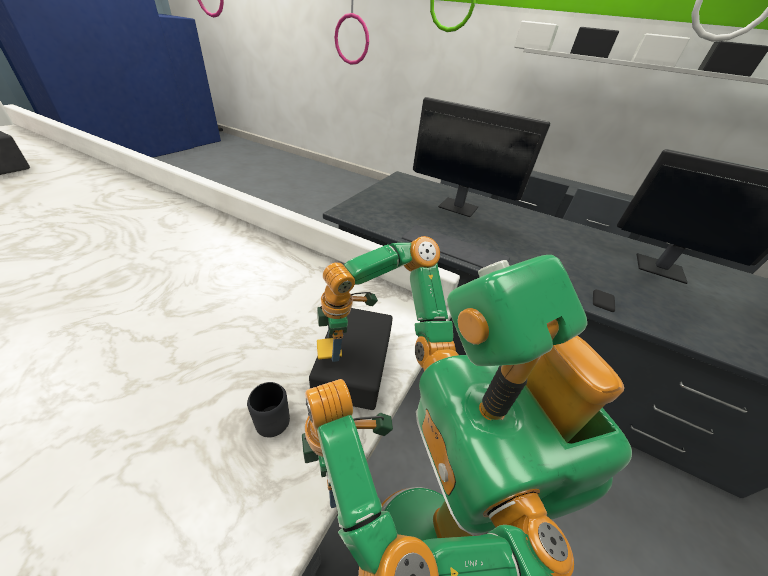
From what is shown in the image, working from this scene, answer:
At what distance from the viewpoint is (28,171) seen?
173.0 cm

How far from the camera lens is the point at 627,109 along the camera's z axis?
286.1 cm

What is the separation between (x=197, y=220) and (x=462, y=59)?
316.8 centimetres

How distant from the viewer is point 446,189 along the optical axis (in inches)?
90.89

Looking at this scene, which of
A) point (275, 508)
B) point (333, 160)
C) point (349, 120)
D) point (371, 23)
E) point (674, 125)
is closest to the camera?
point (275, 508)

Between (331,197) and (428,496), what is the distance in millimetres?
3217

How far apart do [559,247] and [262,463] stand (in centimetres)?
177.8

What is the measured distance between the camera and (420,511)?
121.3 centimetres

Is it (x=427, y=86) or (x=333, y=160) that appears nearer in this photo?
(x=427, y=86)

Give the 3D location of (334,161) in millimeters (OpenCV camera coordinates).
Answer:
(-699, -1787, 4501)

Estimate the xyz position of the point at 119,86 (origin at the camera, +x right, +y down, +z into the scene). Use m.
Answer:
(-2.962, -2.257, 3.569)

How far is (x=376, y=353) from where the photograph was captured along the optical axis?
2.868 feet

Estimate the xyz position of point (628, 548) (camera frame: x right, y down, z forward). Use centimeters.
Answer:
(103.9, 110.7, 135.5)

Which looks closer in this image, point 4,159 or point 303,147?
point 4,159

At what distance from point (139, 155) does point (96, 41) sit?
2.885 metres

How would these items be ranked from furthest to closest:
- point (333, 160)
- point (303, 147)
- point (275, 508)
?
point (303, 147) → point (333, 160) → point (275, 508)

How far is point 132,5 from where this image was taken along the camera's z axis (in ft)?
11.188

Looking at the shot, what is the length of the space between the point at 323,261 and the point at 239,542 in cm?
95.3

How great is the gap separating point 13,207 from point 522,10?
12.723ft

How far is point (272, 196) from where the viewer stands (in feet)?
11.848

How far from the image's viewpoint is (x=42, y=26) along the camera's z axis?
2.928 meters

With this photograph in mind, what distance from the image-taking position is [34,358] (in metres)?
0.874
